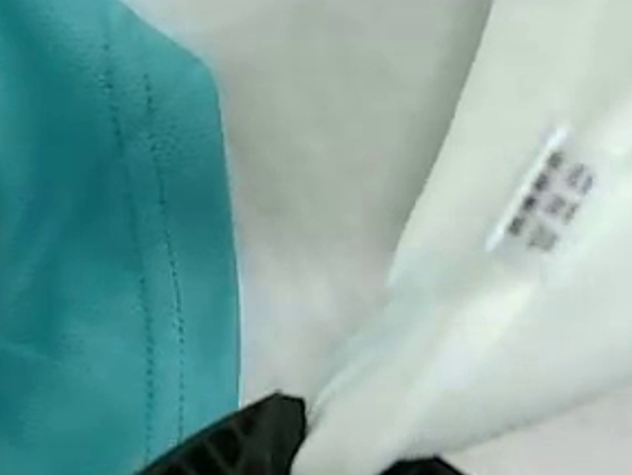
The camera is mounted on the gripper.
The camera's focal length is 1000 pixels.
Operator: distance from camera to point 199,213? No need to be exact.
Robot: The depth is 203 mm.
Operator: 100 mm: is point 328,323 farther than that from the camera? Return a boolean.
Robot: true
Operator: What's the distance between point 387,175 and point 195,365? No need to be exact.
Robot: Best guess: 57 mm.
Operator: What is the distance between the camera and point 354,272? No need to be exact.
Robot: Point 354,272 sits about 213 mm away.
Operator: How far does point 387,175 lie from the point of view of this shot? No need to be exact.
Robot: Its depth is about 206 mm.
